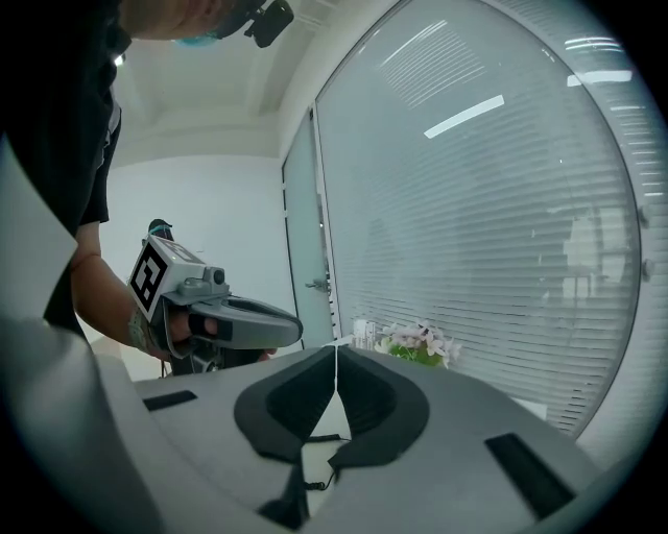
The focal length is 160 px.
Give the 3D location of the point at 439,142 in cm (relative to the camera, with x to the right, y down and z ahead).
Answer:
(30.5, -36.0, 34.0)

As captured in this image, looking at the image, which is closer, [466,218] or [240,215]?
[466,218]

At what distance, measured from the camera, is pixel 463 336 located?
359 millimetres

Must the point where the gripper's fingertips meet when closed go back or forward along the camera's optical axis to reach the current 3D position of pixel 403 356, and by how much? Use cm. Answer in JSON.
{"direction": "forward", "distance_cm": 24.8}

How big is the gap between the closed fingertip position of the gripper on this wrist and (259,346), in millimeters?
73

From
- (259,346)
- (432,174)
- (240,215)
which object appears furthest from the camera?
(240,215)

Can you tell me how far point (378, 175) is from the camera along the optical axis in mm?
561

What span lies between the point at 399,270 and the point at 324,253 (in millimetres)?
501

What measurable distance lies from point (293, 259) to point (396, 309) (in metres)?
1.222

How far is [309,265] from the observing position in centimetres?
117.4

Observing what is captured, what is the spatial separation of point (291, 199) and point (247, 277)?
919mm

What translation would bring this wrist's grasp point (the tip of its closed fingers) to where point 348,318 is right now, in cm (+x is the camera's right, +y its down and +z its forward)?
(7.8, 24.2, 74.4)

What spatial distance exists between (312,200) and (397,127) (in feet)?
2.291

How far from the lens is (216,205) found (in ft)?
4.487

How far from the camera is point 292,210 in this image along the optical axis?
1.451m

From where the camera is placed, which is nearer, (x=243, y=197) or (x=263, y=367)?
(x=263, y=367)

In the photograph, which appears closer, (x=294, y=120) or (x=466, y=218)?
(x=466, y=218)

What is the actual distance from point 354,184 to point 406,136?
0.310 metres

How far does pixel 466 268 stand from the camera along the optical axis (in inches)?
13.84

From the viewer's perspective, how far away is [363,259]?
0.697 meters

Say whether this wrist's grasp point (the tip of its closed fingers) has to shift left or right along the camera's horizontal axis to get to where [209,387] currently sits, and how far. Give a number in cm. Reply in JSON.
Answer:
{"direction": "left", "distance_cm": 4.6}

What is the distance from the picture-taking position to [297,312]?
1.667m

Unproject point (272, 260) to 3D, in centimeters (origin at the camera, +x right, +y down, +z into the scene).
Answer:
(-68.0, -5.9, 165.0)

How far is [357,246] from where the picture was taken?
72.2 cm

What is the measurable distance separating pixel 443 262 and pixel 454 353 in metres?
0.255

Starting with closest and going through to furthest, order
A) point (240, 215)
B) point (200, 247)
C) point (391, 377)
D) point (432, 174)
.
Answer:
point (391, 377), point (432, 174), point (200, 247), point (240, 215)

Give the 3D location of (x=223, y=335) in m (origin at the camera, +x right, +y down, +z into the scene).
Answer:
(-0.102, 0.064, 0.120)
